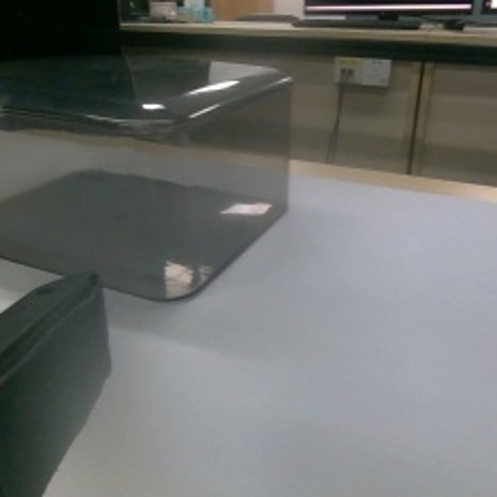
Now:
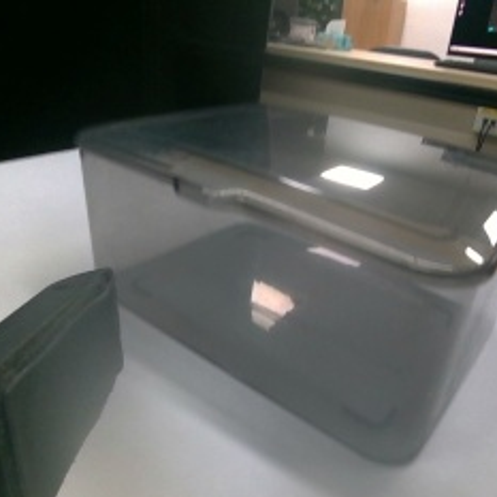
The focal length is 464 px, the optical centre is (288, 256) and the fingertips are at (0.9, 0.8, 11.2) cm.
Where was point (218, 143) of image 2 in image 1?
[9, 79]
